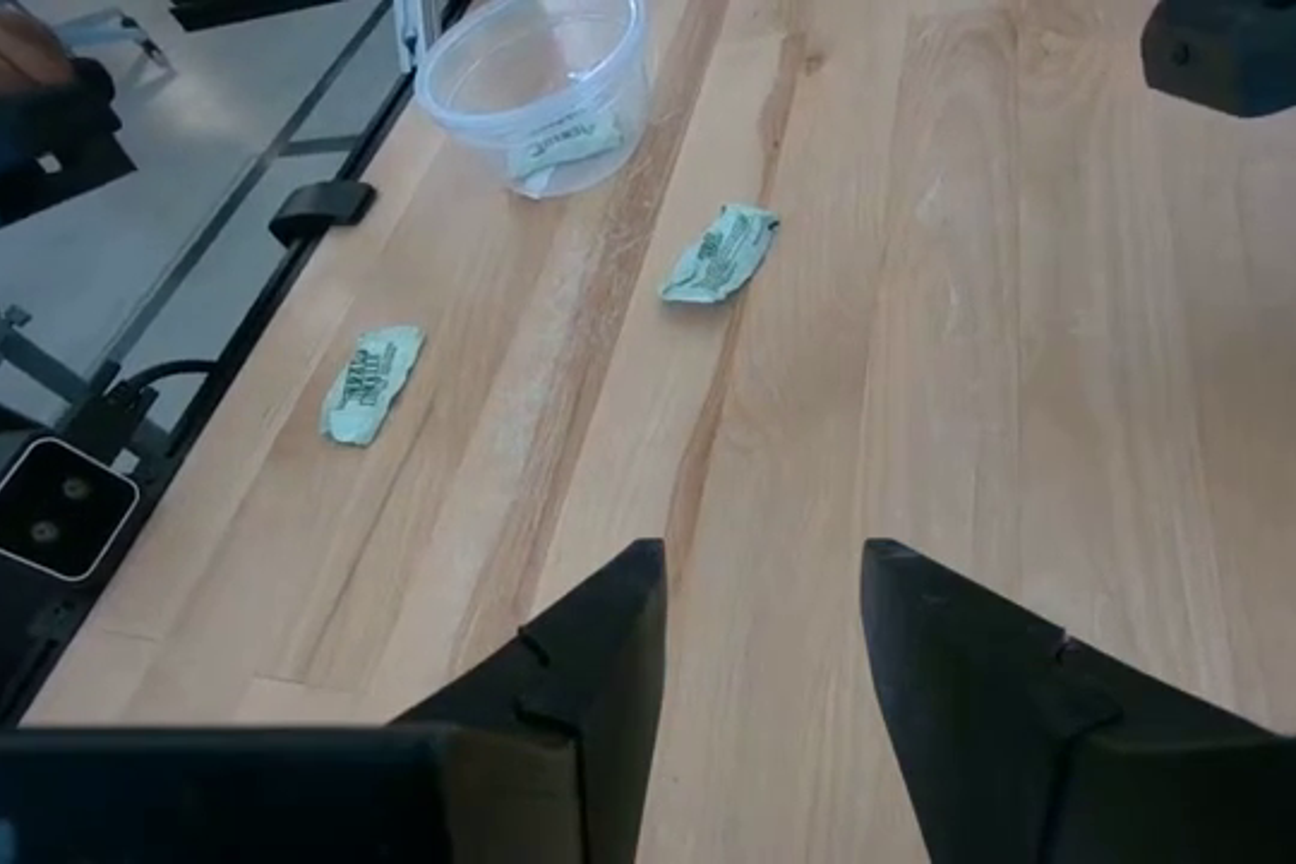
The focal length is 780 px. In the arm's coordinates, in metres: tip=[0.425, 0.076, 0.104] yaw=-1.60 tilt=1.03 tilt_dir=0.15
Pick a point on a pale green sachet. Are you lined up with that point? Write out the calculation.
Pale green sachet: pixel (363, 392)
Where the gripper would land if lowered vertically: (852, 763)
Offset right in the image ≈ -0.173 m
Offset up in the image ≈ 0.150 m
Image right, in the arm's axes = (cos(yaw), sin(yaw)) = (cos(-1.60), sin(-1.60)) = (-0.029, -1.000)
Image up, in the arm's axes = (-sin(yaw), cos(yaw)) = (1.000, -0.029)
Move = offset right × image right + offset up × image up = -0.173 × (-0.029, -1.000) + 0.150 × (1.000, -0.029) = (0.155, 0.169) m
Goal = tip + move = (0.425, 0.076) + (0.155, 0.169) = (0.580, 0.245) m
Distance to move = √(0.155² + 0.169²) = 0.229 m
Lined up (within 0.02 m)? 0.229 ≥ 0.02, so no
